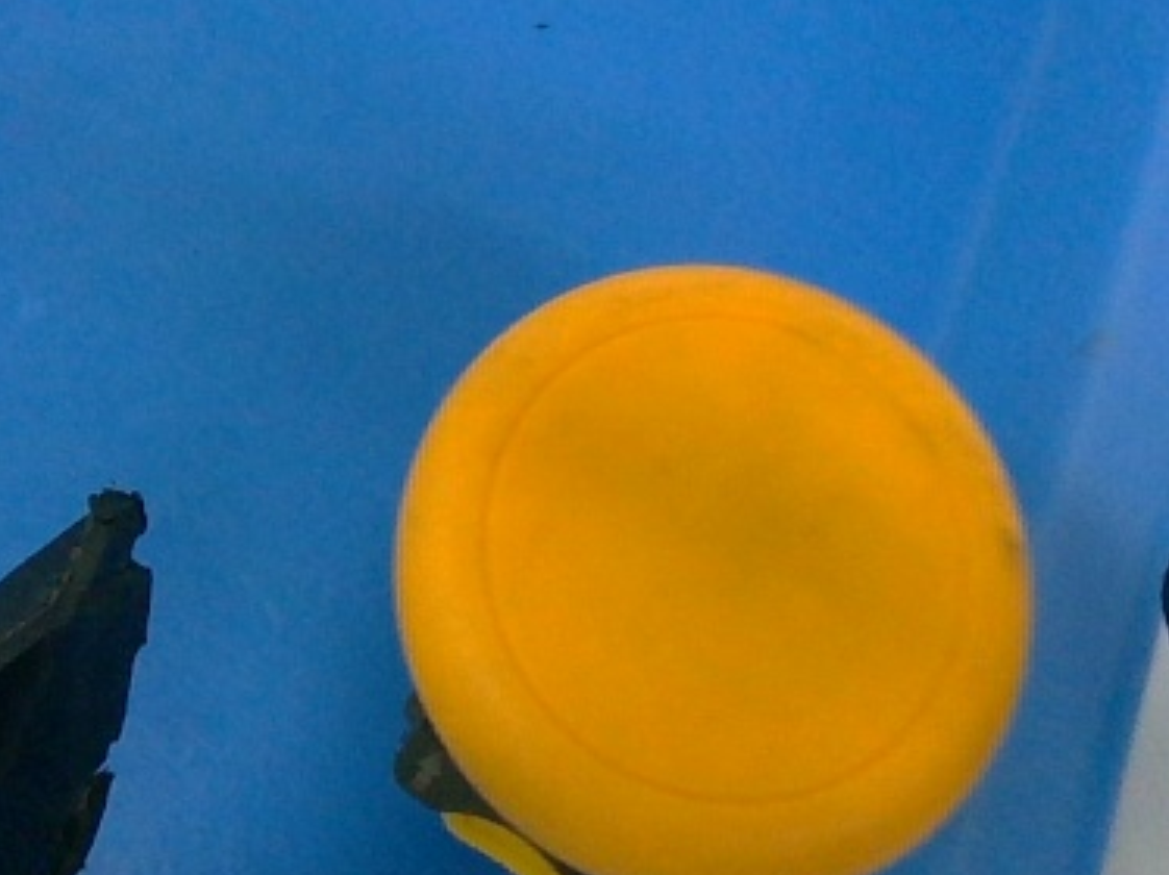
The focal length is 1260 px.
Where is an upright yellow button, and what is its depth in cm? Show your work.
Pixel: (714, 579)
Edges: (395, 587), (1029, 587)
Apparent span = 1029 - 395 = 634 px
Physical span ≈ 3.8 cm
Distance from the camera = focal length · physical span / apparent span = 1260 · 3.8 / 634 = 7.6 cm
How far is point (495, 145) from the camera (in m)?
0.17
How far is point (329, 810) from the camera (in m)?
0.13
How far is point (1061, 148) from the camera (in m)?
0.16
